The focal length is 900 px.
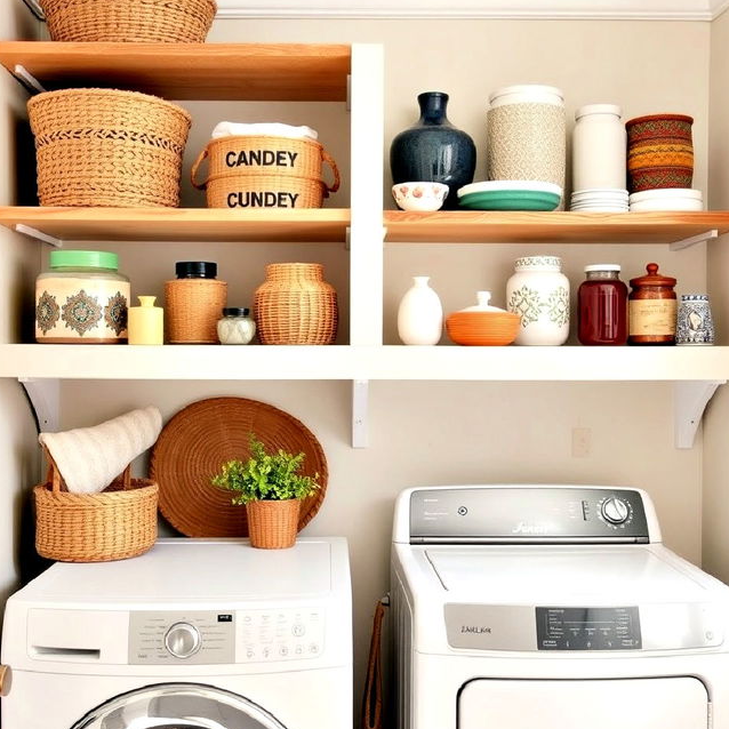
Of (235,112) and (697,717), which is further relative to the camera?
(235,112)

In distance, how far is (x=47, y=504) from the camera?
1981 mm

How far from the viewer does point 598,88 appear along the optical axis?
7.72 ft

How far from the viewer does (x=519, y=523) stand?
7.21 ft

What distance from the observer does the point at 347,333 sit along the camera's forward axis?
93.9 inches

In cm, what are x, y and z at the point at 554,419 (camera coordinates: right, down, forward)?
(51, 15, 240)

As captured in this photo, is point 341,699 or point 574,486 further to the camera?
point 574,486

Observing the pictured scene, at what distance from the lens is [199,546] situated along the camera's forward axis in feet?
7.15

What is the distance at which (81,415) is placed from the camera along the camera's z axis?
2.37 meters

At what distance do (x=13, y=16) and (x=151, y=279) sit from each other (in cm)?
69

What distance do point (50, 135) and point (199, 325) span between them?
0.53m

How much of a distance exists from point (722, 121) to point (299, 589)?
1553mm

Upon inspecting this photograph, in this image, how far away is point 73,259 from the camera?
200 centimetres

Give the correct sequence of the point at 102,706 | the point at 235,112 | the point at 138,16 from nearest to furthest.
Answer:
the point at 102,706
the point at 138,16
the point at 235,112

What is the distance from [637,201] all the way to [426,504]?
0.89 m

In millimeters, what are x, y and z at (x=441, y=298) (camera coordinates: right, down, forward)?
(204, -174, 2370)

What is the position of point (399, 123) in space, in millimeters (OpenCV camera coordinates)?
(91, -630, 2352)

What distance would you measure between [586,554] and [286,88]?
135 centimetres

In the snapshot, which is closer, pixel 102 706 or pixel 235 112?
pixel 102 706

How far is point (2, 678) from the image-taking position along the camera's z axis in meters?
1.19

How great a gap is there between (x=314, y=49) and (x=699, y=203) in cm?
97

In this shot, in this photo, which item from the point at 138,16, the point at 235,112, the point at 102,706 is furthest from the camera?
the point at 235,112

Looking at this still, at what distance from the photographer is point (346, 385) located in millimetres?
2371
